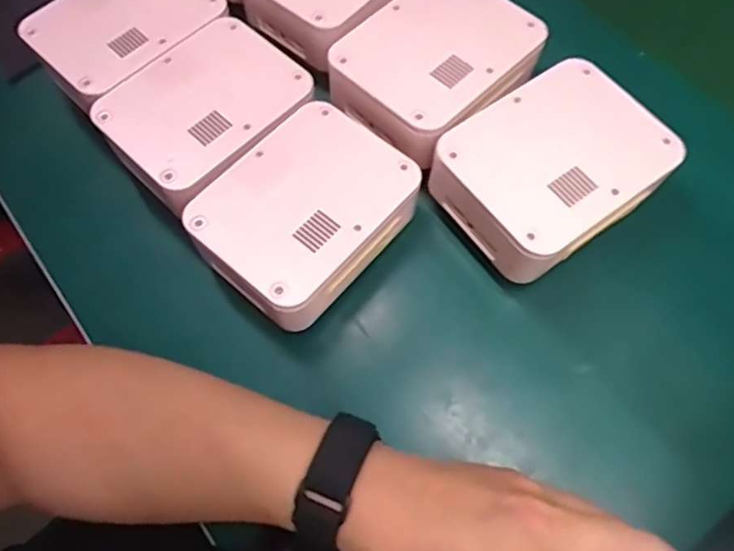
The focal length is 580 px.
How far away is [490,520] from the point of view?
26.3cm

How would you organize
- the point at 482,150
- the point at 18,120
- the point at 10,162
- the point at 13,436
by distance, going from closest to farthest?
the point at 13,436 < the point at 482,150 < the point at 18,120 < the point at 10,162

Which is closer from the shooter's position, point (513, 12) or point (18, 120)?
point (513, 12)

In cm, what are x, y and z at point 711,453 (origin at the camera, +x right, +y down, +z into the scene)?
(19.5, 10.0, 33.8)

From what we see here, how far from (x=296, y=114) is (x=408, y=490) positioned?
0.785 feet

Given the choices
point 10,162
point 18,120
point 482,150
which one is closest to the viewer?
point 482,150

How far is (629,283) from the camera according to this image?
376mm

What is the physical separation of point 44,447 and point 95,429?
24mm

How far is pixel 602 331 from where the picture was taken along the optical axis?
36.7cm

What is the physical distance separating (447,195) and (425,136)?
0.132ft

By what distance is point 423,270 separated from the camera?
0.399m

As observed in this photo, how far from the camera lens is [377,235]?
35.2 centimetres

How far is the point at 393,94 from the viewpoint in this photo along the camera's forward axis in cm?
36.2

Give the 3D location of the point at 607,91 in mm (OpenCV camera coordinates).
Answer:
(152, -116, 364)

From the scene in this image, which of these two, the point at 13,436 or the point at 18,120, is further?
the point at 18,120

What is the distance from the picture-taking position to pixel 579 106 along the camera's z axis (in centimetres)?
35.7

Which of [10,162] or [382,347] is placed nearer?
[382,347]

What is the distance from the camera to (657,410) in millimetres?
350

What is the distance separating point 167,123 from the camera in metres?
0.367

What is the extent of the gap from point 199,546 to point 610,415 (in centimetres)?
30.3

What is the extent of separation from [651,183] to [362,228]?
0.171 metres

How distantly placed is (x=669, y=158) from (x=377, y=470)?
0.248 meters

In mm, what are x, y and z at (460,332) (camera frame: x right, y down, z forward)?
(62, 38, 386)
